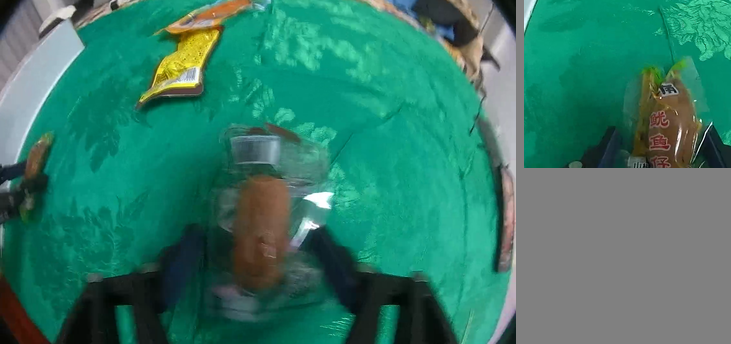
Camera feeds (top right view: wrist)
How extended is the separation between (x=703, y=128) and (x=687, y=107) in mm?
17

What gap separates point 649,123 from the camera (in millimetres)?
110

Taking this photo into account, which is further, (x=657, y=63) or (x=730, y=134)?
(x=657, y=63)

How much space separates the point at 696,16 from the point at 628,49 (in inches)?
2.96

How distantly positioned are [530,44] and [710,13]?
19.9cm

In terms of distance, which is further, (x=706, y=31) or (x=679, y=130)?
(x=706, y=31)

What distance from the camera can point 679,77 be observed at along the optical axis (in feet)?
0.411

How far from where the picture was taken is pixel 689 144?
0.096m

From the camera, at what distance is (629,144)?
12.0cm

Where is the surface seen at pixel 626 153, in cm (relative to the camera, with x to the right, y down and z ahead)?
(-0.2, 4.7, 11.7)

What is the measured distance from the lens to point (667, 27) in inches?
6.30

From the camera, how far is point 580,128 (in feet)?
0.447

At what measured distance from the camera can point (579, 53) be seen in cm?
16.4

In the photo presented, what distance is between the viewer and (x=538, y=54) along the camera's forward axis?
0.573ft

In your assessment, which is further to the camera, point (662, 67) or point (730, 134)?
point (662, 67)

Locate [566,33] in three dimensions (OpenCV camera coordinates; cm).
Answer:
(-6.6, -5.3, 17.9)

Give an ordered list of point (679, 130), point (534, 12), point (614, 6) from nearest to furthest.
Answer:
point (679, 130)
point (614, 6)
point (534, 12)

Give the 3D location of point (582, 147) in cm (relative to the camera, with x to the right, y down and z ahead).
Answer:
(-3.6, 4.8, 13.0)

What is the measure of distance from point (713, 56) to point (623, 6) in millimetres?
106

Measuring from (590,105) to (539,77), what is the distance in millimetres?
65

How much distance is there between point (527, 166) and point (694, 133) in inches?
5.46

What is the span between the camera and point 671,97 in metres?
0.111

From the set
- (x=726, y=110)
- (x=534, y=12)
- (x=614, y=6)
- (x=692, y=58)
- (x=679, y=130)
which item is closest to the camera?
(x=679, y=130)
